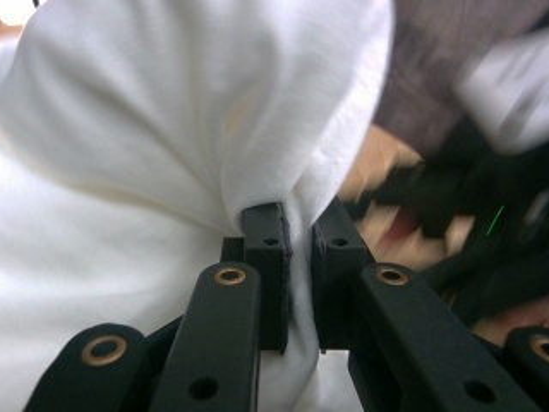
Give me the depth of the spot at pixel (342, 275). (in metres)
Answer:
0.079 metres.
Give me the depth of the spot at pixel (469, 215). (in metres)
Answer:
0.179 metres.
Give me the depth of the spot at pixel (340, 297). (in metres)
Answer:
0.081 metres.
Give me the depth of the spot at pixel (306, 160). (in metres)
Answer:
0.101 metres.
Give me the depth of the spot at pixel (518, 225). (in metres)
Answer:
0.160 metres.
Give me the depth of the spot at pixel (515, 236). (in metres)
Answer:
0.159 metres.
